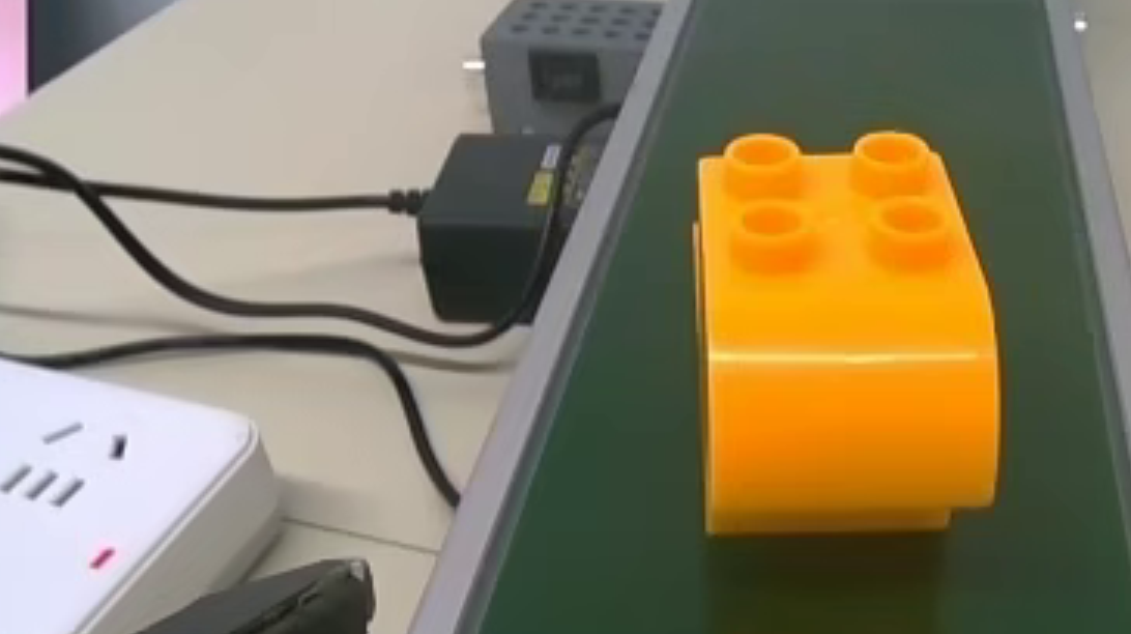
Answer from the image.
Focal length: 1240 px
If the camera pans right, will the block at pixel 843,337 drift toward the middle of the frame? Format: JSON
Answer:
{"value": "yes"}
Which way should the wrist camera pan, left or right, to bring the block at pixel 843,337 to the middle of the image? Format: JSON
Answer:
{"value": "right"}
